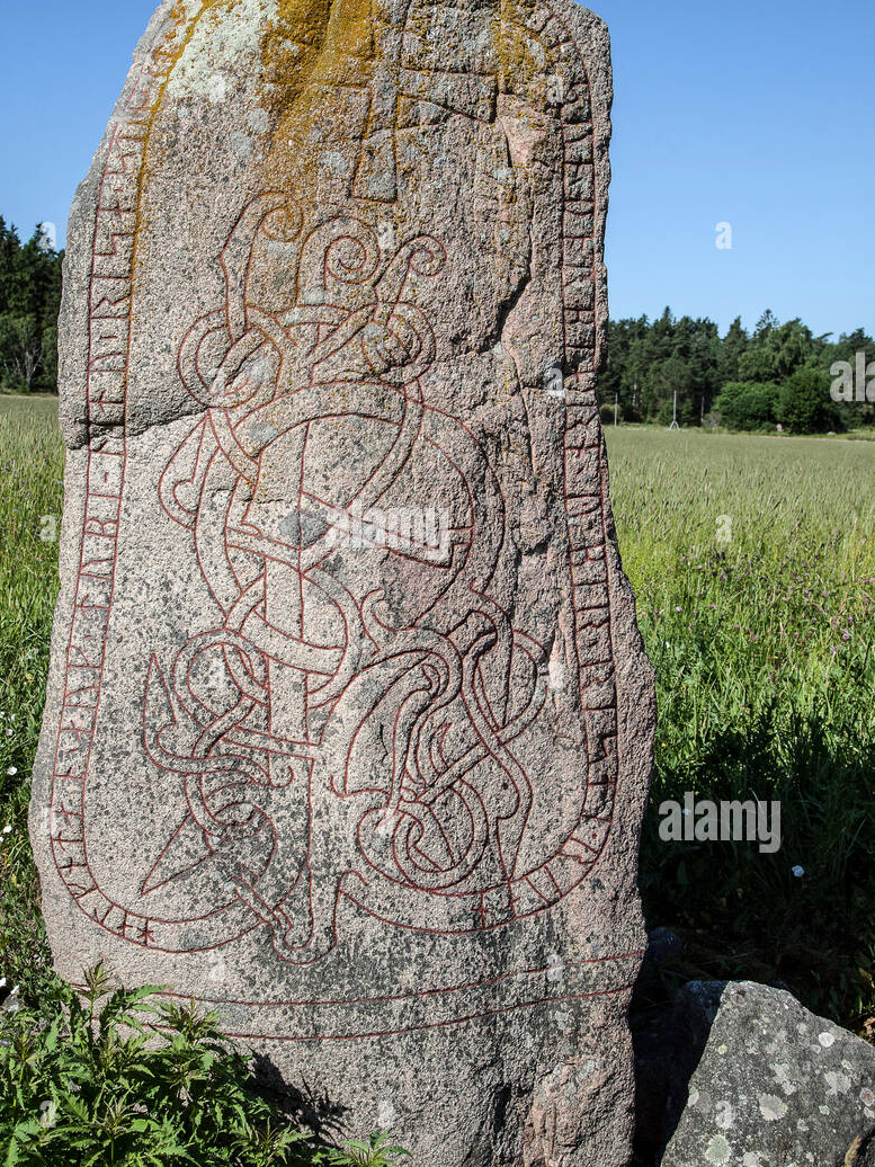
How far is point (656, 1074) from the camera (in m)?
2.689
